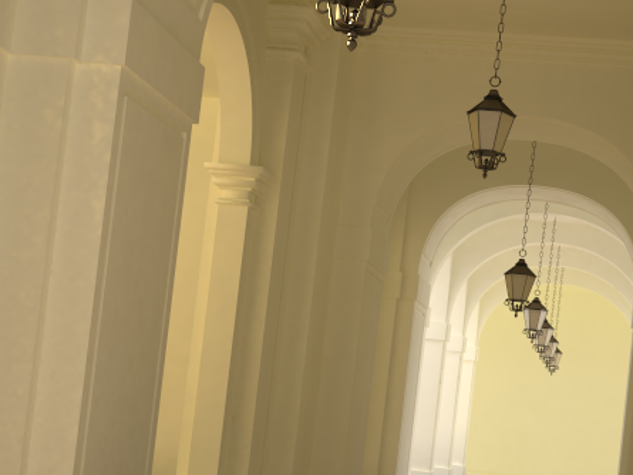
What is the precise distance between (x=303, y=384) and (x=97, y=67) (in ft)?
25.5

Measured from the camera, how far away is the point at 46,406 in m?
7.77

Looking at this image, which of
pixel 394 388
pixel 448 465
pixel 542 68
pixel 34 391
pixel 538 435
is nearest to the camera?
pixel 34 391

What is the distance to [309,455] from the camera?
15786mm

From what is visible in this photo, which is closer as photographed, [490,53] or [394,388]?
[490,53]

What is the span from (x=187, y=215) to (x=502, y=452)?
2289 centimetres

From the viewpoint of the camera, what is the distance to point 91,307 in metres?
7.81

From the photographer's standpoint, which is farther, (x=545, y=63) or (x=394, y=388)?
(x=394, y=388)

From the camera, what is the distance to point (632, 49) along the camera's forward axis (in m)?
15.7

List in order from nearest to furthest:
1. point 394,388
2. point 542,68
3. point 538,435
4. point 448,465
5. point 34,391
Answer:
point 34,391
point 542,68
point 394,388
point 448,465
point 538,435

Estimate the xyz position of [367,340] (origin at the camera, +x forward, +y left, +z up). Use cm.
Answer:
(1676, -69, -139)

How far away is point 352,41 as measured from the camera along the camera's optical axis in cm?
605

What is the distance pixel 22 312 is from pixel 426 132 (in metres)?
9.31

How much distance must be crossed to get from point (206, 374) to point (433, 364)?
1570 centimetres

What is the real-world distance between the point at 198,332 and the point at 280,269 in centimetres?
125

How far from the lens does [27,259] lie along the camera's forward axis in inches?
309

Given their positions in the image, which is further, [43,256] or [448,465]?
[448,465]

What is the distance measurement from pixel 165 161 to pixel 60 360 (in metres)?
1.76

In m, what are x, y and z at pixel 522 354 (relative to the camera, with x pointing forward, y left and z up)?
(41.86, -7.01, -3.98)

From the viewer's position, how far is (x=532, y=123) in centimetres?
1641

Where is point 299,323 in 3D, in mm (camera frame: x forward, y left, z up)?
(15235, 206, -1057)

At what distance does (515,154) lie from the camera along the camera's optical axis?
20556 millimetres

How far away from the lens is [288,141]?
14.9 metres
